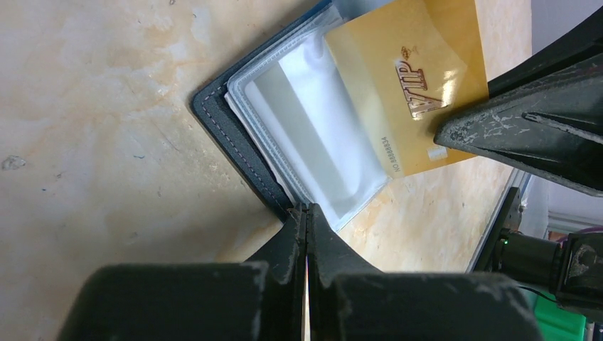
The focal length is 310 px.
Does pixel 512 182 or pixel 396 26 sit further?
pixel 512 182

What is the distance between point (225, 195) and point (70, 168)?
0.173 feet

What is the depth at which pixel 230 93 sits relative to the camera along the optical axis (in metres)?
0.116

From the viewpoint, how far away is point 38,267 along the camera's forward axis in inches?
3.45

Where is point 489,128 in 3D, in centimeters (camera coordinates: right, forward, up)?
(7.9, 13.2, 1.8)

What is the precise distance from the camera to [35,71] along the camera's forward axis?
8.2 centimetres

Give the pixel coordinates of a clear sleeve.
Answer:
(313, 141)

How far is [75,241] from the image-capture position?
9.3 centimetres

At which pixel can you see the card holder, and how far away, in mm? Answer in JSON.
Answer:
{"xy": [227, 128], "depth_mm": 119}

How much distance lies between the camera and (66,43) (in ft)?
0.282

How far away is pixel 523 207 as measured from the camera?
0.448 metres

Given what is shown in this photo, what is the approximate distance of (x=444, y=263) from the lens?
302 mm

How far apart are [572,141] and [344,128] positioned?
0.100 meters

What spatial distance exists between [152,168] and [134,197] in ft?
0.037

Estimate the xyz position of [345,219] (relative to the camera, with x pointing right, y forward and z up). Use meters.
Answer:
(0.020, 0.162, -0.026)

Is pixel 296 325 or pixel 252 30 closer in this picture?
pixel 296 325

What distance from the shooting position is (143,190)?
0.105 m

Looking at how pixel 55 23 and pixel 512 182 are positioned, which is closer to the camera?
pixel 55 23

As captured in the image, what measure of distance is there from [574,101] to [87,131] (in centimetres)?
17.5
